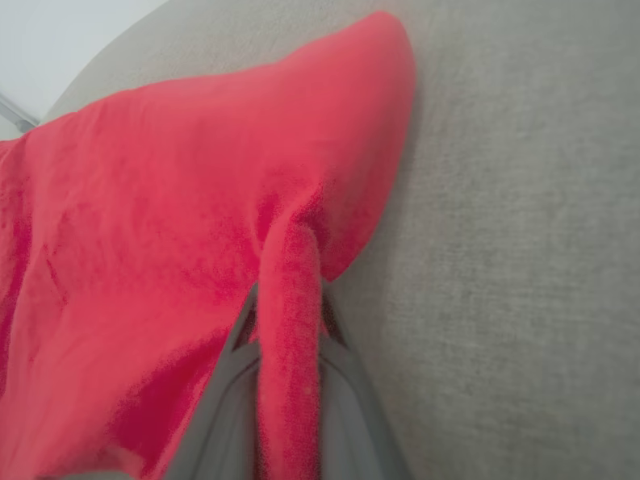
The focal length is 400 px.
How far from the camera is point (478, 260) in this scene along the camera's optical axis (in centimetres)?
10.9

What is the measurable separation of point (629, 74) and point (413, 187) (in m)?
0.063

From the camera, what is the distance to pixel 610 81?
0.378 ft

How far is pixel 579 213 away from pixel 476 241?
0.024m

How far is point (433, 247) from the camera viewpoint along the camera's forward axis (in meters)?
0.118

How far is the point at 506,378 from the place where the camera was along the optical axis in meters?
0.093

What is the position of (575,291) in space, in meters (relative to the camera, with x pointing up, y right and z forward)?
(-0.012, 0.057, 0.094)

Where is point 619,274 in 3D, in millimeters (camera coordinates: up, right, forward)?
(-8, 64, 91)

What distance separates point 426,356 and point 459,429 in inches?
0.72

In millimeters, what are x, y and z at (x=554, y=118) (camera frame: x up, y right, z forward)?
(34, 65, 118)

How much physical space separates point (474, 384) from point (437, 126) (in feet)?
0.277

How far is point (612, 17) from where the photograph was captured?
0.126 m

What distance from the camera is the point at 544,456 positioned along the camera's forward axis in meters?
0.083

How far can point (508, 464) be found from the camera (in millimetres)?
85

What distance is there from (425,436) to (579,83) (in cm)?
10.6

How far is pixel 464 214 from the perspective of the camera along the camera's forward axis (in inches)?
4.63

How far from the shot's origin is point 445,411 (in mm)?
96
